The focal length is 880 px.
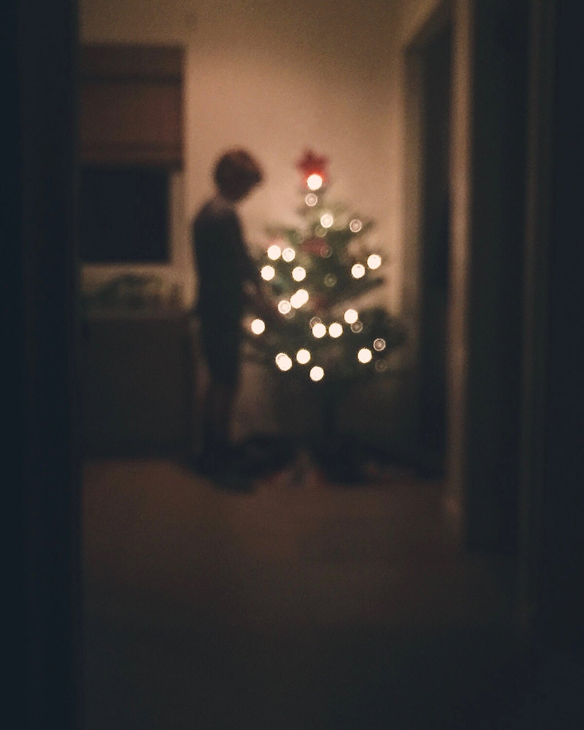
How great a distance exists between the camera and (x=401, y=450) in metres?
4.82

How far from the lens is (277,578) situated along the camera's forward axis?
2.68 meters

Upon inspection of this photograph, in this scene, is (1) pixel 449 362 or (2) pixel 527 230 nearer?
(2) pixel 527 230

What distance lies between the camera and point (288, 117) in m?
4.83

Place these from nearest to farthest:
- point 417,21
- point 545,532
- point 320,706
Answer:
1. point 320,706
2. point 545,532
3. point 417,21

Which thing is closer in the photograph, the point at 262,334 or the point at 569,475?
the point at 569,475

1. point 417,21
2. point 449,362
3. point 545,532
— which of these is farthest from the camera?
point 417,21

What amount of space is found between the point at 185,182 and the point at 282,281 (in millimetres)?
997

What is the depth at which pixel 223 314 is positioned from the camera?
402 centimetres

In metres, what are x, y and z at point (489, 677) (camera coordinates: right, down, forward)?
(0.45, 0.71, 1.98)

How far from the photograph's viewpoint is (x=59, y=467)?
1.37 metres

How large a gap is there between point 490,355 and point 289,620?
1168mm

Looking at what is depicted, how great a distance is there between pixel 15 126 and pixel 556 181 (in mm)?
1294

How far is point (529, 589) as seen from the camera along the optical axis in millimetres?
2252

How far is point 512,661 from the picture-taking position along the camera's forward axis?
2.08 meters

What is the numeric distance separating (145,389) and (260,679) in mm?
2784

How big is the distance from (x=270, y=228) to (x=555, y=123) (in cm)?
256

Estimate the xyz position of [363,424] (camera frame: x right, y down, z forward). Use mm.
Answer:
(404, 335, 4973)

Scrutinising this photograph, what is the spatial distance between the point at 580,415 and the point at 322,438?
8.92 ft

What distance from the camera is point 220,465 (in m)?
4.17

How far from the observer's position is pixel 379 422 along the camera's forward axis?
4973mm

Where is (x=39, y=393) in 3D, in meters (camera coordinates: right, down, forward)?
(-0.39, 0.04, 1.35)

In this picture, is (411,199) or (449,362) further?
(411,199)
